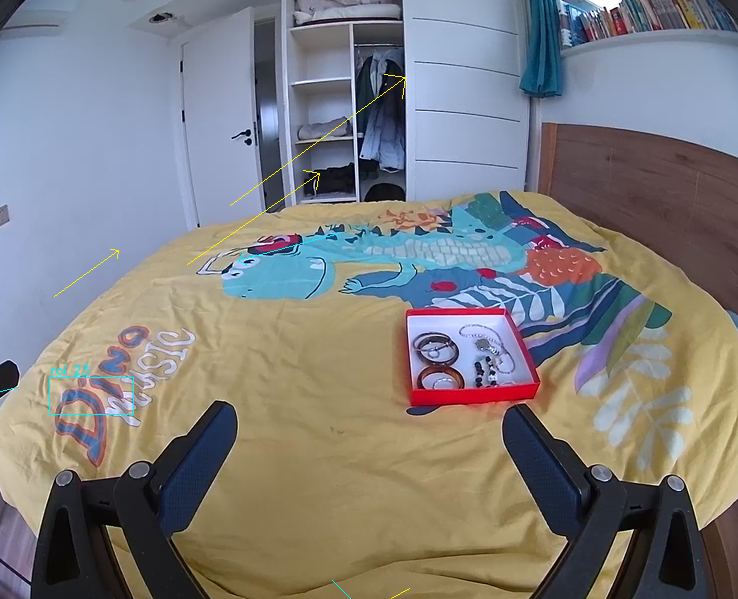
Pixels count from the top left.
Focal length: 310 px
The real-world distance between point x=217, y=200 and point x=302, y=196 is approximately 0.82 m.
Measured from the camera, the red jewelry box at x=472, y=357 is 0.52 m away.
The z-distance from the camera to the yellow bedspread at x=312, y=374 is 0.50 m.
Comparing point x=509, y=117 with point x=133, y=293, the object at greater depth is point x=509, y=117.
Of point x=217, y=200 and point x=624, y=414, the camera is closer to point x=624, y=414.
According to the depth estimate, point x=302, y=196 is 1.85 m from the camera.
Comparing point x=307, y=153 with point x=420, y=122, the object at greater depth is point x=307, y=153.
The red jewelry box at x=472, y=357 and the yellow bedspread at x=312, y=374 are 0.27 m apart.
